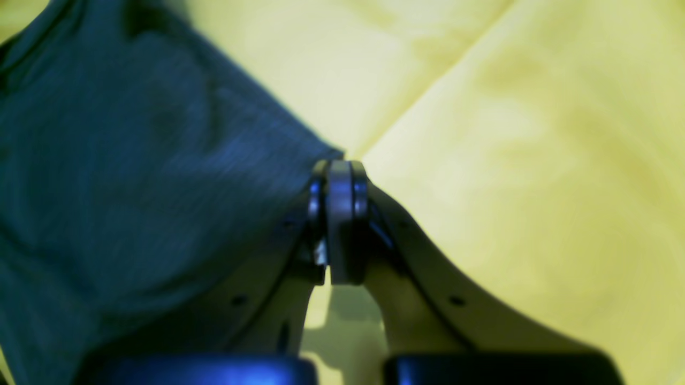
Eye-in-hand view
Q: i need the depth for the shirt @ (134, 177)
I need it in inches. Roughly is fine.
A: 8 inches
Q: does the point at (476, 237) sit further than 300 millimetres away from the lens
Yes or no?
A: no
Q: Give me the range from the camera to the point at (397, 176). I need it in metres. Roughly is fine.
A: 0.20 metres
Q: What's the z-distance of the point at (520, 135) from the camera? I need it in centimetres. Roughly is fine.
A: 20 centimetres
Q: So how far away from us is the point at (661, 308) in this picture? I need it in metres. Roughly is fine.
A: 0.18 metres
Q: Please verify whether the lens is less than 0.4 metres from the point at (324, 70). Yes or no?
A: yes
